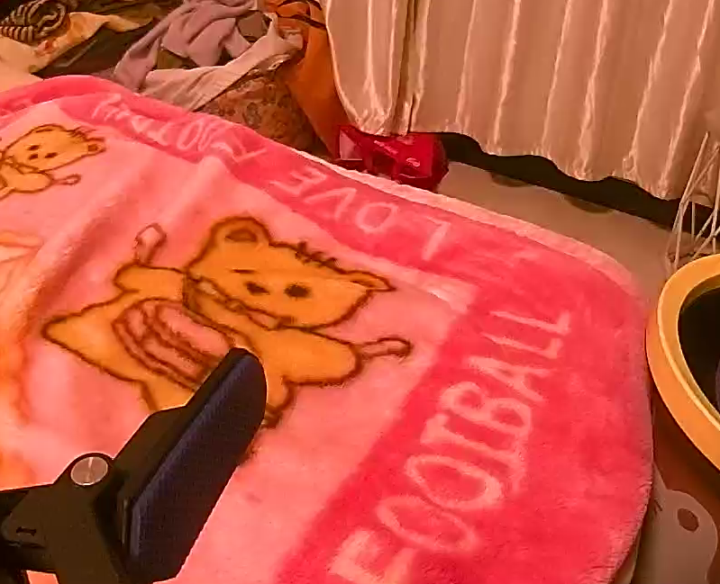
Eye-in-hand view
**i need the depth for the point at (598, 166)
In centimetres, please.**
139.8 cm

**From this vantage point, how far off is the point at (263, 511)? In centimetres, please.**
23.4 cm

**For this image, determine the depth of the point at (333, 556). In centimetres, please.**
21.8 cm

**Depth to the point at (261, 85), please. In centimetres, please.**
140.7 cm

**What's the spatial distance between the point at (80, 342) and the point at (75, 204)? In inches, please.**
7.6 in

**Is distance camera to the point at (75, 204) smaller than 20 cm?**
Nope

